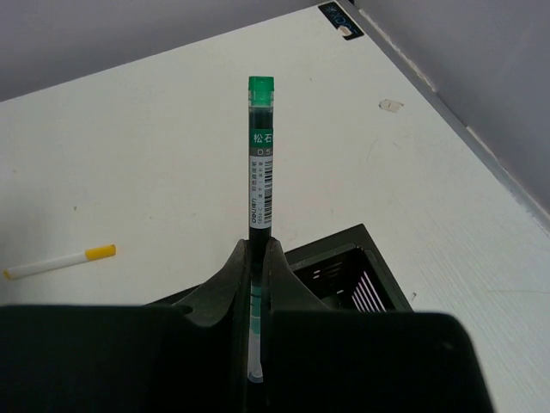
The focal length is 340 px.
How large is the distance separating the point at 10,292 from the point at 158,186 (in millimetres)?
198

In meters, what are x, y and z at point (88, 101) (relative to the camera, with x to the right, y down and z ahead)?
(-0.288, -0.168, 0.513)

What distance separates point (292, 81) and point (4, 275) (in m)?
0.45

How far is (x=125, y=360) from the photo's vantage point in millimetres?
31

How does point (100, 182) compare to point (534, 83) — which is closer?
point (534, 83)

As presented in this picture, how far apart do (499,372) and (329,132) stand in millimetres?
322

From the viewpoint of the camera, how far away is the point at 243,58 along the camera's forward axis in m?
0.54

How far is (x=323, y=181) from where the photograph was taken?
1.360ft

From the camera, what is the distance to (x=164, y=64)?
0.54 meters

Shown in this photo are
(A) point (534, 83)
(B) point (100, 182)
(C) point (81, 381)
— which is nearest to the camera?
(C) point (81, 381)

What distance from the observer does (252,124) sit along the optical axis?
125mm

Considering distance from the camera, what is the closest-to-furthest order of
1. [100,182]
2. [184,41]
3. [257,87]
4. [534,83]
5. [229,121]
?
[257,87] < [534,83] < [100,182] < [229,121] < [184,41]

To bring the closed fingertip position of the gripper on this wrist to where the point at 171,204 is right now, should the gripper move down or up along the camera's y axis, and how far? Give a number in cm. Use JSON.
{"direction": "up", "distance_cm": 2.5}

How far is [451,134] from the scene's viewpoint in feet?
1.43

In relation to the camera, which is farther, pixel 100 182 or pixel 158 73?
pixel 158 73

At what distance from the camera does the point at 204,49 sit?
1.825 feet

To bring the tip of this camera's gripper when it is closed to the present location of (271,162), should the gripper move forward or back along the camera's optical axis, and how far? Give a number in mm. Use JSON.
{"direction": "back", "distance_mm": 18}

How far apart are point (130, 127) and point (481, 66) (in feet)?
1.55

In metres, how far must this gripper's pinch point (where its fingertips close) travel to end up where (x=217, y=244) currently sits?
0.24

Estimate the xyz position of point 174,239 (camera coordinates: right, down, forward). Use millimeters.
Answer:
(-117, 32, 389)

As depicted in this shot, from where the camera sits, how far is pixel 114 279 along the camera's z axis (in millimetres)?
370

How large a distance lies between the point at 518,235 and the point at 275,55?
420 mm

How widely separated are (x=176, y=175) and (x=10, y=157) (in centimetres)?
24.9

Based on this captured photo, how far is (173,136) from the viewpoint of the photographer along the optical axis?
466 mm

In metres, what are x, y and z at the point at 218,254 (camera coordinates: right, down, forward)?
(-0.063, 0.048, 0.377)

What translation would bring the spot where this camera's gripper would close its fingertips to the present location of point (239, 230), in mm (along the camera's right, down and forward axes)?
(-35, 5, 241)
